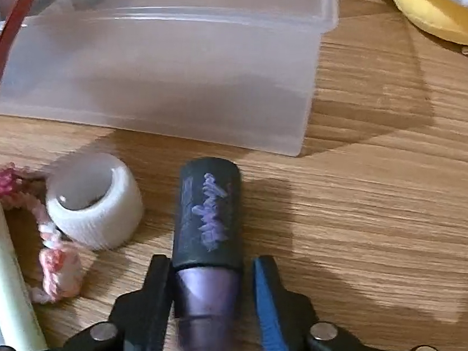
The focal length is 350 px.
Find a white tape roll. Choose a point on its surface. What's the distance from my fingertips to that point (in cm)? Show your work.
Where the fingertips would meet: at (212, 275), depth ~ 12.9 cm
White tape roll: at (98, 207), depth ~ 12.7 cm
Ahead = object depth - fingertip depth = 12.7 - 12.9 = -0.2 cm
Right of the fingertips ~ -4.3 cm
Down from the fingertips ~ -2.6 cm
Distance = sqrt(ahead**2 + right**2 + down**2) = sqrt((-0.2)**2 + (-4.3)**2 + (-2.6)**2) = 5.0 cm
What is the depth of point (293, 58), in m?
0.12
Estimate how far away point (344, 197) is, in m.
0.15
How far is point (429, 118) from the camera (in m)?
0.17
